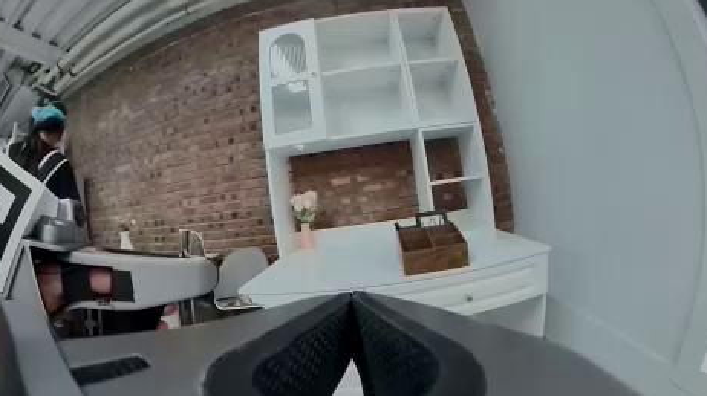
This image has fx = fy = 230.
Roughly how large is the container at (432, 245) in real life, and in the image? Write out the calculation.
True span ~ 20.1 cm
Opposite edges: (400, 247), (462, 236)
Span in pixels = sqrt((462 - 400)**2 + (247 - 236)**2) = 63 px
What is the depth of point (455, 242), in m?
0.68
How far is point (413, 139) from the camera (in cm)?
112.7
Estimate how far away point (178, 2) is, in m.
1.26
